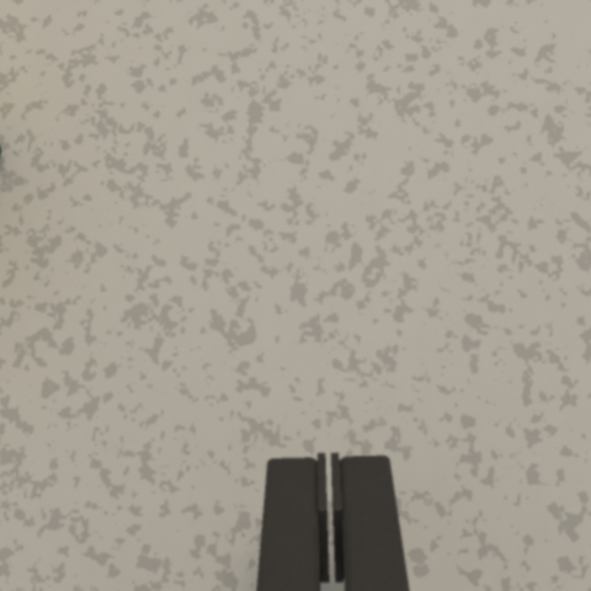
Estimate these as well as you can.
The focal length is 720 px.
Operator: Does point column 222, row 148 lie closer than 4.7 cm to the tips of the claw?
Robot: No
